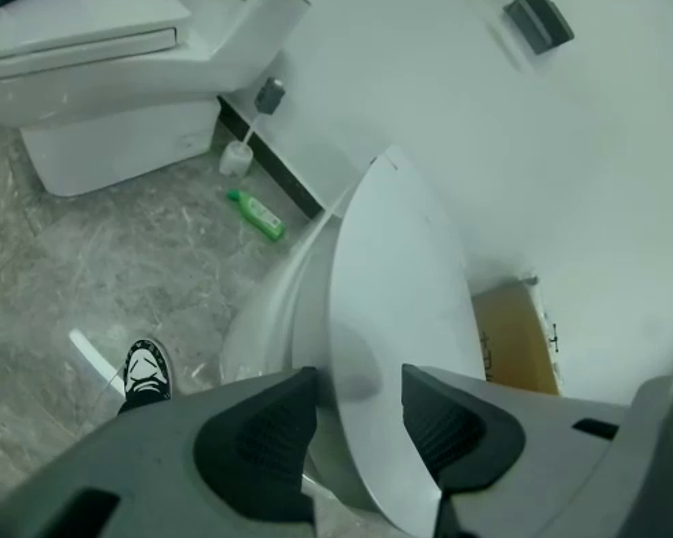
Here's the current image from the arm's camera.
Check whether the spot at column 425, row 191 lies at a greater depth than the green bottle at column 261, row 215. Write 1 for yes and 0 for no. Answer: 0
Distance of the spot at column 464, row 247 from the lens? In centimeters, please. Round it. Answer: Close to 71 cm.
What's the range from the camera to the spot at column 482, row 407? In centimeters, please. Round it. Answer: Roughly 5 cm.
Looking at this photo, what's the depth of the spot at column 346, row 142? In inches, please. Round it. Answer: Looks like 26 in.
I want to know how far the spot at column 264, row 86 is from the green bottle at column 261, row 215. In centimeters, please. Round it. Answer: It comes to 41 cm.
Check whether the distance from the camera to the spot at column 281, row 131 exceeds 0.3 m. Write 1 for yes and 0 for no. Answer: 1
